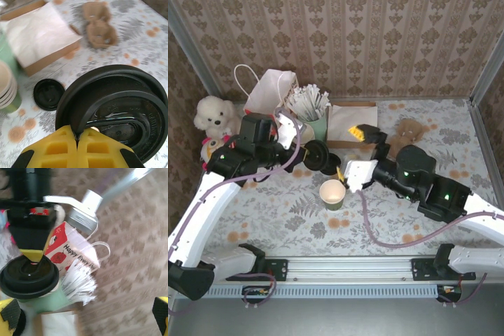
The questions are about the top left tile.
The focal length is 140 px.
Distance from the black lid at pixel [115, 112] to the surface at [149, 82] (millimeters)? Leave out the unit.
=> 33
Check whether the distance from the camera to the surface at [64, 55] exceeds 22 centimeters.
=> Yes
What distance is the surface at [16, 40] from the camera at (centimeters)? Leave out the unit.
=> 40.5
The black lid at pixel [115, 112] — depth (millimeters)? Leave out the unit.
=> 92
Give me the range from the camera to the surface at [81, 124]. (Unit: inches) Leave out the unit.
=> 3.1
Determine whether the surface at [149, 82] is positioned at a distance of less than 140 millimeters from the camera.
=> Yes
